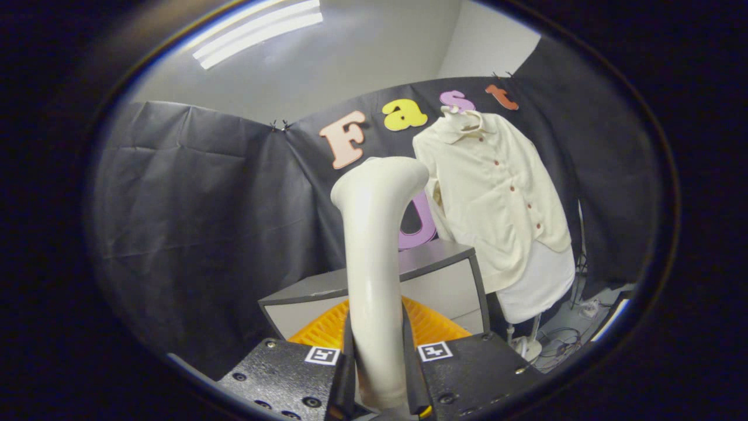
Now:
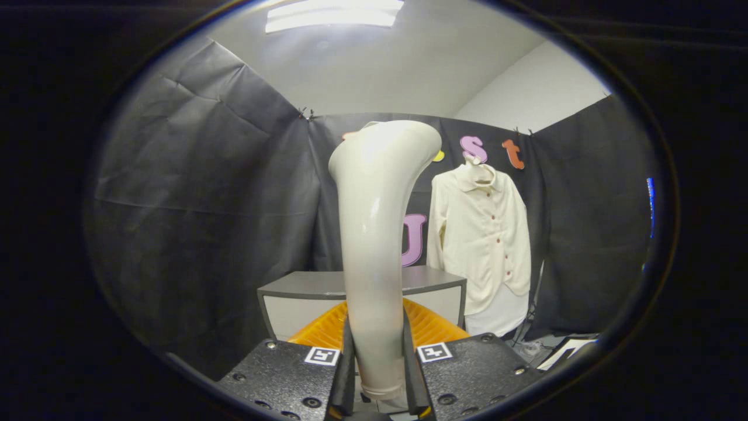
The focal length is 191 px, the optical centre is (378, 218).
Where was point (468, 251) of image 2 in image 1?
[476, 210]
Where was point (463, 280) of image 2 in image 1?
[468, 251]
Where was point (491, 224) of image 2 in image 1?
[496, 171]
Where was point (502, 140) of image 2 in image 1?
[484, 87]
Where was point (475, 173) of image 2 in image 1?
[457, 121]
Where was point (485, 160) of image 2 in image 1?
[473, 109]
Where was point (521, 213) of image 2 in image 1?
[530, 150]
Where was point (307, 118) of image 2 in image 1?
[282, 129]
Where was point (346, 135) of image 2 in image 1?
[321, 132]
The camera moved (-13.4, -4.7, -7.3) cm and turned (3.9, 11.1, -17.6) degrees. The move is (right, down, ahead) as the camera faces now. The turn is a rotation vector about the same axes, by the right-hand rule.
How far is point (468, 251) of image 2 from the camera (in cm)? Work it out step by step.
Match in image 1: (476, 210)
Lens distortion: too large to triangulate
Estimated depth: about 56.8 cm
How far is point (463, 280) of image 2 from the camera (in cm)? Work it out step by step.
Match in image 1: (468, 251)
Lens distortion: too large to triangulate
Estimated depth: about 41.4 cm
